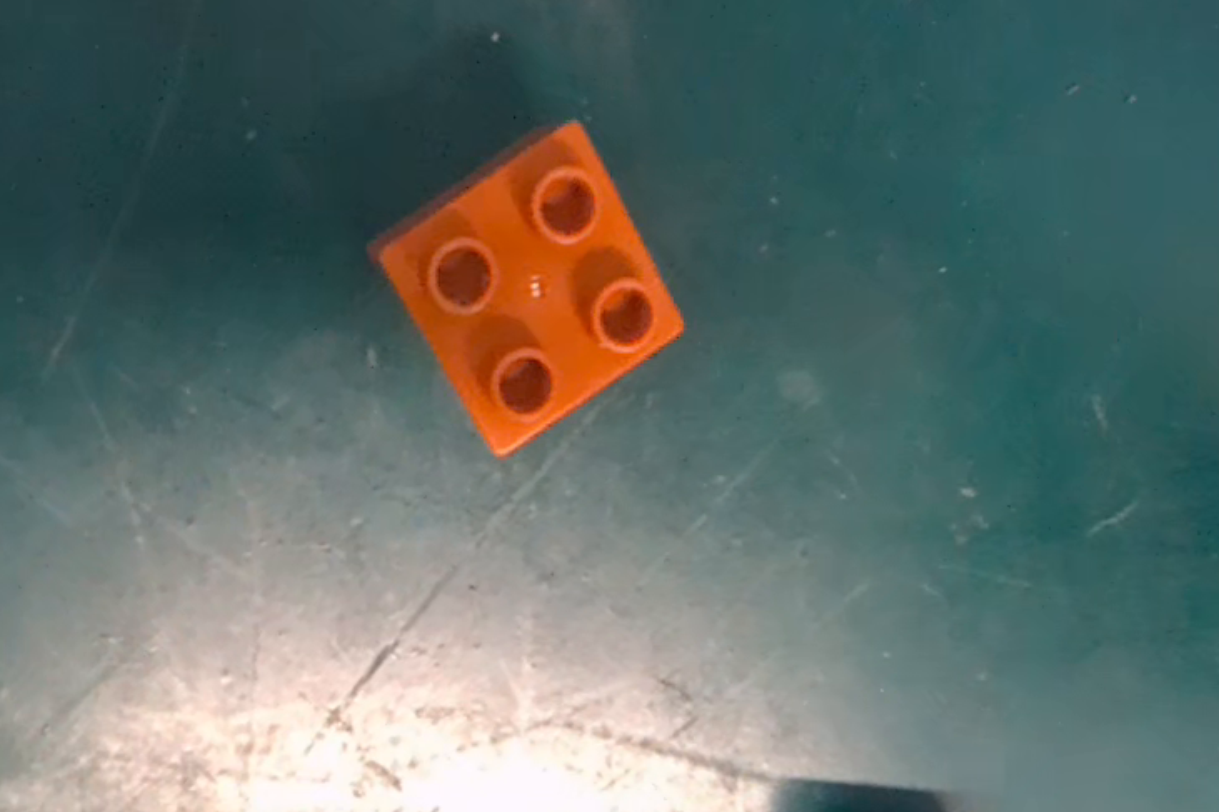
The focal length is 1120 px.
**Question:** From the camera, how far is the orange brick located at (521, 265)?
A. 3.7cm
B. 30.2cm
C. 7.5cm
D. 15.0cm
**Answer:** D. 15.0cm

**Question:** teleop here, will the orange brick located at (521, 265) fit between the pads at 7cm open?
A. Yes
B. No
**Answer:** A. Yes

